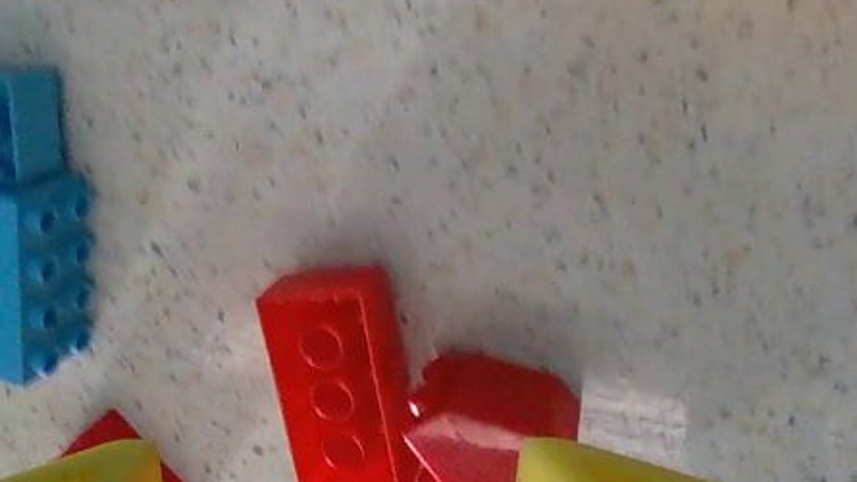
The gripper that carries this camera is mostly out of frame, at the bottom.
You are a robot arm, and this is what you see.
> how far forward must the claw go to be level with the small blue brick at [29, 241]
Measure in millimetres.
126 millimetres.
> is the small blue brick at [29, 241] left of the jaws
Yes.
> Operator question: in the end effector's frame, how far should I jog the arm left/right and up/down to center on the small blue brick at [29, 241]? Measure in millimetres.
Left by 90 millimetres and down by 39 millimetres.
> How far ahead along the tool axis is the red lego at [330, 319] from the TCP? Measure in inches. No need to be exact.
4 inches.
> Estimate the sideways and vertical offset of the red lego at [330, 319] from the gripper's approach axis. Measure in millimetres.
Left by 1 millimetre and down by 46 millimetres.
